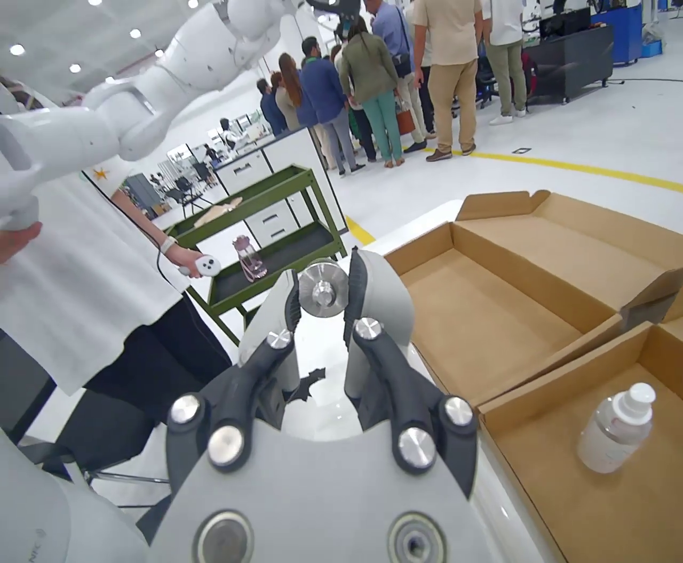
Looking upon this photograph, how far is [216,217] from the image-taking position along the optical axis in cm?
100.2

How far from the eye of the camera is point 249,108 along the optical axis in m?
5.20

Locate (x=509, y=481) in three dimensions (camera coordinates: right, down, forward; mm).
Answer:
(188, 216, 245)

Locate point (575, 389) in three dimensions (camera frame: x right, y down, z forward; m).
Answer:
(0.274, 0.130, 0.261)

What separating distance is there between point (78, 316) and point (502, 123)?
3907 mm

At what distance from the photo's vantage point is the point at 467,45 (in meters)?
1.89

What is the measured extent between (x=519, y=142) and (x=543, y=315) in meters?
2.75

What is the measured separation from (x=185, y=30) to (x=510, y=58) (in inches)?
139.20

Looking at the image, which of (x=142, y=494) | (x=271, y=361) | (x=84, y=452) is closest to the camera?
(x=271, y=361)

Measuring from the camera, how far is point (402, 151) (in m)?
3.13

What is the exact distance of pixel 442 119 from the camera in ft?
7.90

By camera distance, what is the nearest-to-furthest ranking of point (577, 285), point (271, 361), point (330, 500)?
point (330, 500), point (271, 361), point (577, 285)

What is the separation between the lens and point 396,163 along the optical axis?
3.21 meters

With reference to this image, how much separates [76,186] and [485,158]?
283.1 centimetres

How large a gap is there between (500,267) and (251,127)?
5.90 meters

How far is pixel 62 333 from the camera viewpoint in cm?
49.3

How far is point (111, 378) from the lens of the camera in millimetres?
573

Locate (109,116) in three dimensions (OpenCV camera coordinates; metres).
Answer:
(-0.377, -0.270, 0.418)

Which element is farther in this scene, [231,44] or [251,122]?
[251,122]

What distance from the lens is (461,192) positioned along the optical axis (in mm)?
2017

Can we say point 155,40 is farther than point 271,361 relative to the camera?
Yes

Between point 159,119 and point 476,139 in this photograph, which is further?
point 476,139

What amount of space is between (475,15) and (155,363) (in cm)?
308.2
